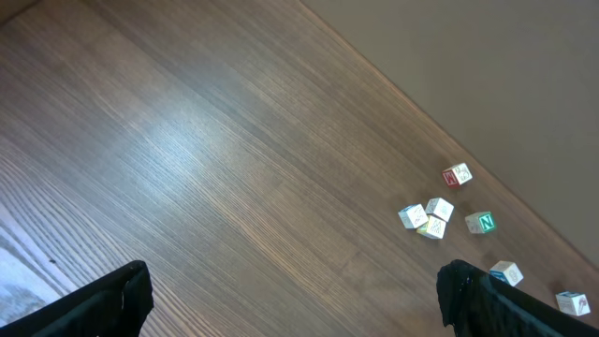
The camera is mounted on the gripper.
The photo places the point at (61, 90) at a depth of 450 mm.
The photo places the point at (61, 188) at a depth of 422 mm.
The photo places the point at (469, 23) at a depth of 424 mm.
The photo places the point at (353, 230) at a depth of 495 mm.
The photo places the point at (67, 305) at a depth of 64 mm.
